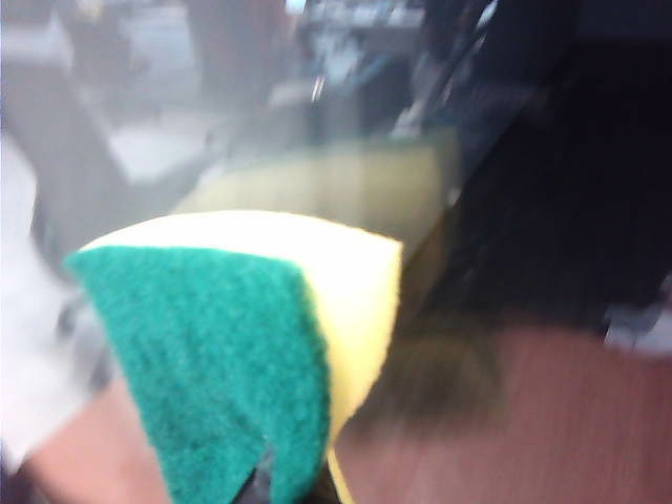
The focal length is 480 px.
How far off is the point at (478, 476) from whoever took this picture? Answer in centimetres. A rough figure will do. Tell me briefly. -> 48 cm, roughly.
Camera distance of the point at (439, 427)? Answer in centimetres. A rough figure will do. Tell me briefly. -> Estimated at 52 cm.
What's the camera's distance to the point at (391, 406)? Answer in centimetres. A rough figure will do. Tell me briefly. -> 55 cm or so.
